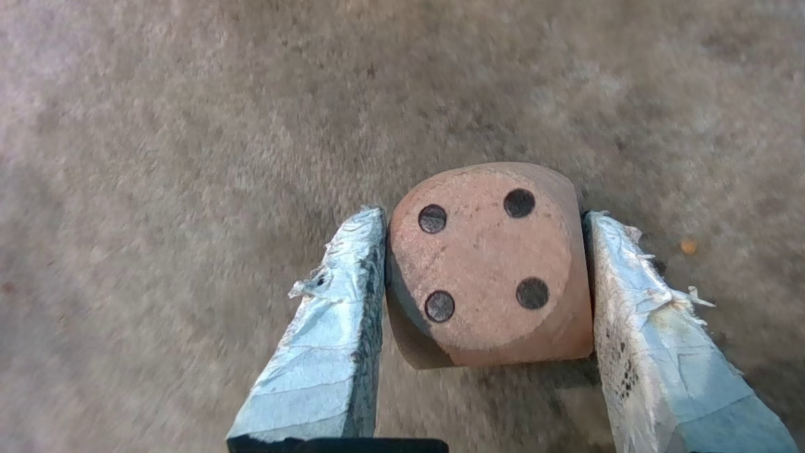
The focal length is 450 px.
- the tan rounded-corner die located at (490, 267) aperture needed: 51 millimeters
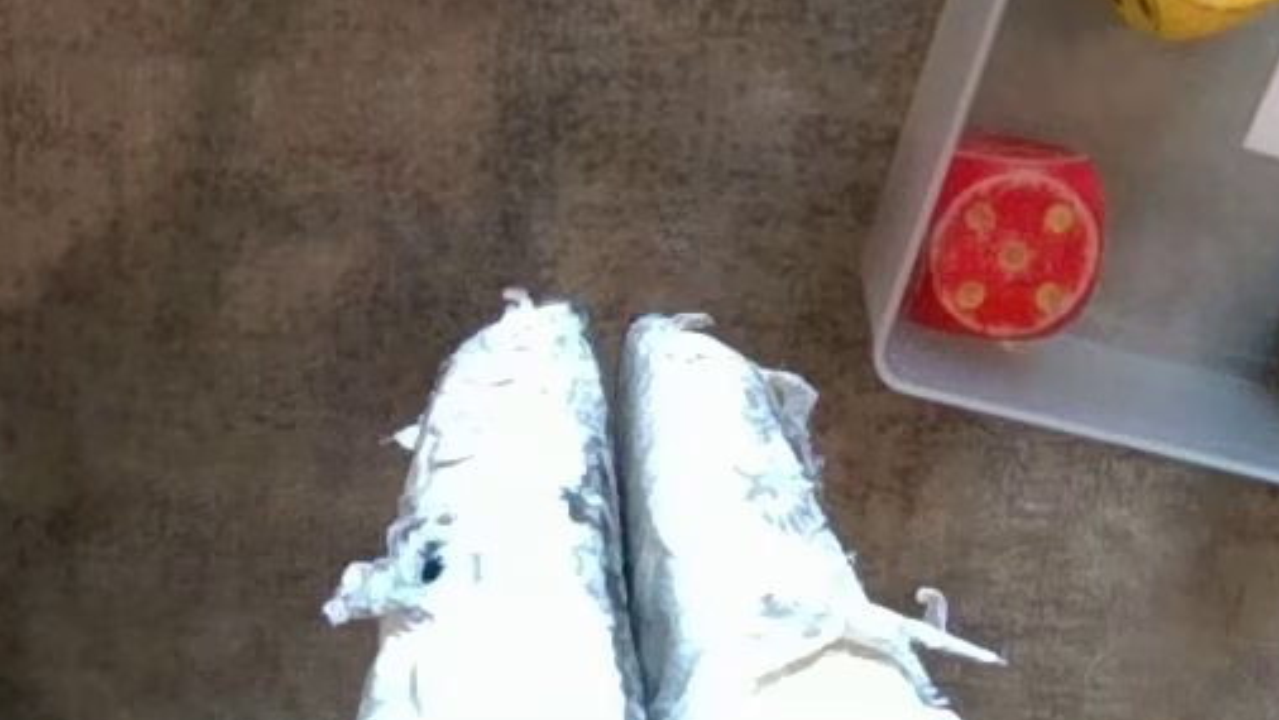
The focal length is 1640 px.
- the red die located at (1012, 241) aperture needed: 48 millimeters
